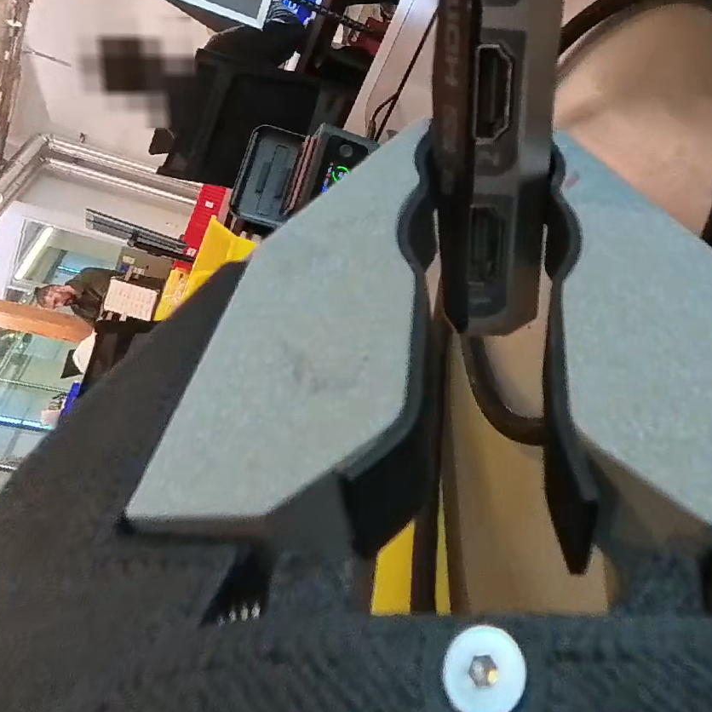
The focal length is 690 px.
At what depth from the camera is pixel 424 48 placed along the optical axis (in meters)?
0.472

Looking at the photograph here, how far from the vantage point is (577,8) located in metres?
0.241

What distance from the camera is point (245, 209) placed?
529 millimetres

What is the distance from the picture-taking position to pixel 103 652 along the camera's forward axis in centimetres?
6.7

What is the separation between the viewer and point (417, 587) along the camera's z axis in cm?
22.7

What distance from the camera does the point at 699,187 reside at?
0.154 metres
